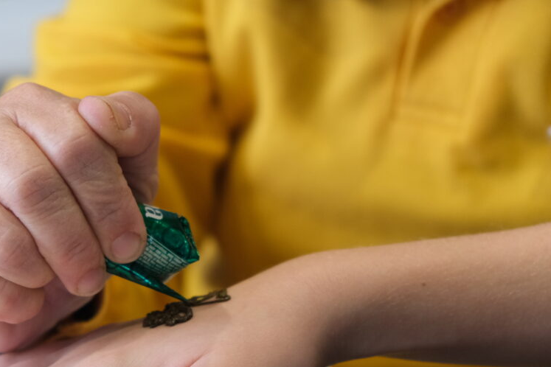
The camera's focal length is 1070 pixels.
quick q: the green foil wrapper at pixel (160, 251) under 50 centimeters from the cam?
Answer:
Yep
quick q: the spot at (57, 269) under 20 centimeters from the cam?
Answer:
Nope
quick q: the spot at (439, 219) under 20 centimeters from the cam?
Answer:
Nope
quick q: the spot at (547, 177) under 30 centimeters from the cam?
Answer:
Nope
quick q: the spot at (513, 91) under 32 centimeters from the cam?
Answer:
Nope
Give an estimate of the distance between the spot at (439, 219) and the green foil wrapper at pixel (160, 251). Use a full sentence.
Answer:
The Euclidean distance from the spot at (439, 219) to the green foil wrapper at pixel (160, 251) measures 0.161 meters.
